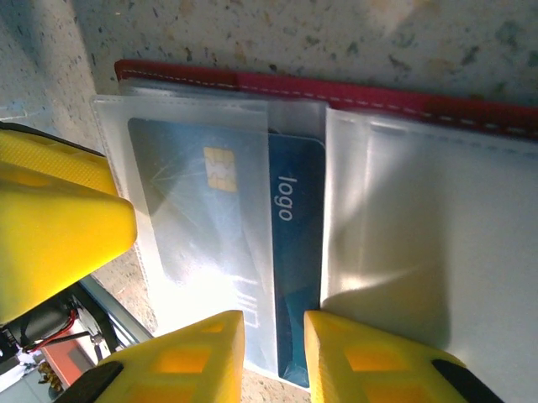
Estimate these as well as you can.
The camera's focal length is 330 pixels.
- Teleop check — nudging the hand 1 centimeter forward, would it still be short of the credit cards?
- Yes.
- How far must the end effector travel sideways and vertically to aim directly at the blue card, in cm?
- Right by 0.5 centimeters, then up by 2.4 centimeters.
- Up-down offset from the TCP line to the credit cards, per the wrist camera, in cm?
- Up by 2.0 centimeters.
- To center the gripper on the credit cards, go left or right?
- Left.
